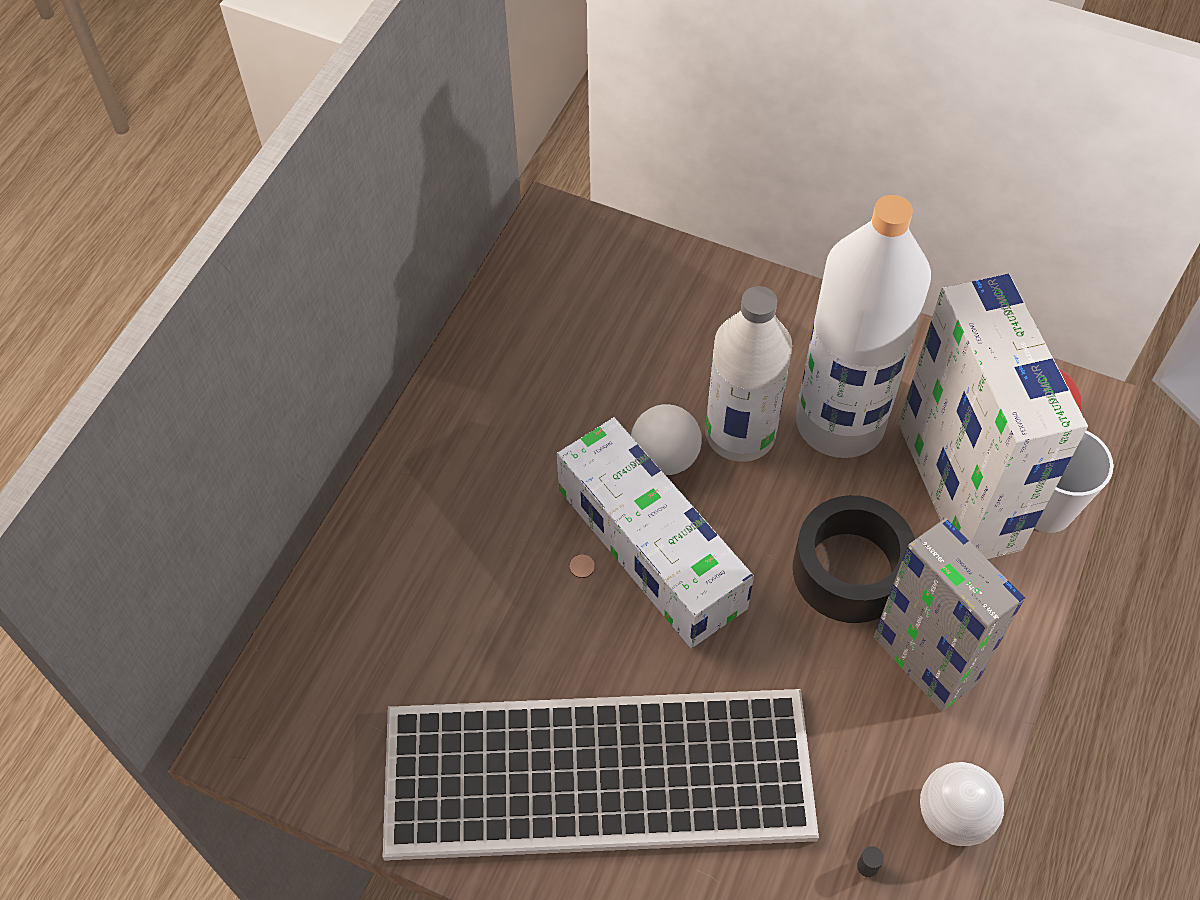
1. camera to the ball at column 962, row 804 distance pls
A rough figure will do.
1.2 m.
2. What's the depth of the cap at column 870, row 861 in this frame? A rough figure will do.
1.2 m.
3. Depth to the bottle at column 863, row 332, please. A rough figure will do.
1.2 m.
4. depth check: pixel column 861, row 525 vs pixel column 1137, row 827, which is farther
Pixel column 1137, row 827.
5. Report the point-to-point distance between pixel column 826, row 649 and the bottle at column 863, row 332. A rough figure will do.
0.3 m.
6. Estimate how far from the lens the keyboard at column 597, row 775 is. A rough figure will do.
1.2 m.
